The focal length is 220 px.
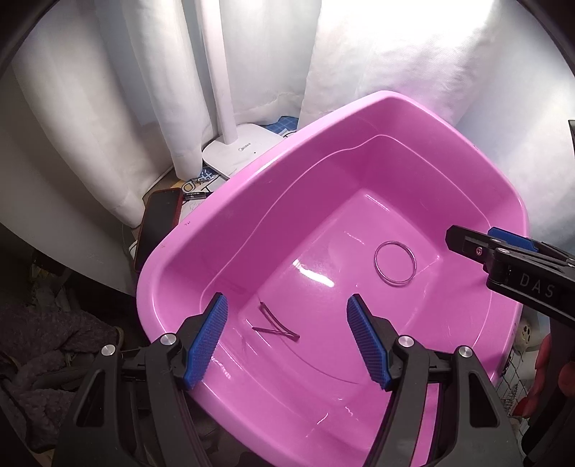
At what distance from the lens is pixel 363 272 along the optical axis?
306 millimetres

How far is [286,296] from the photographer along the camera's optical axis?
0.953ft

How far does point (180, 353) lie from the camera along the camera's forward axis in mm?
70

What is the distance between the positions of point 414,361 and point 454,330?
0.198 metres

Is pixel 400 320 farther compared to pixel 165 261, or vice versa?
pixel 400 320

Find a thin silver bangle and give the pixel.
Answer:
(395,263)

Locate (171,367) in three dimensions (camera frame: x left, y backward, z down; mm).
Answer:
(42, -62, 46)

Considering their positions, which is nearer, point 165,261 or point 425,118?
point 165,261

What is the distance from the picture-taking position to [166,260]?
119mm

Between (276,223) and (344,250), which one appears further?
(344,250)

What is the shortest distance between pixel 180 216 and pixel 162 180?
0.108m

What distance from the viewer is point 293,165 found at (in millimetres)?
172

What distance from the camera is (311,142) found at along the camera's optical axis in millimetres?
168

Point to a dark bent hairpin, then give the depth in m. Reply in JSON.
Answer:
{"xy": [290, 334], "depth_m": 0.269}

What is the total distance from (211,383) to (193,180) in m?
0.363

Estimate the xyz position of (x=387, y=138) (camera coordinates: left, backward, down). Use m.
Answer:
(-0.137, -0.260, -0.141)

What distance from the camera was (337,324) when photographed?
276mm

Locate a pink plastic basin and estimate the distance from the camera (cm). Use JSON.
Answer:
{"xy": [230, 230], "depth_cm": 15.8}

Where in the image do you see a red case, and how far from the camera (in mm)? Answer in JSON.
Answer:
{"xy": [157, 223], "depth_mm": 331}

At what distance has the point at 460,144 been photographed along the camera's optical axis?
0.627 feet

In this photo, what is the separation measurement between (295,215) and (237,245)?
0.083 m
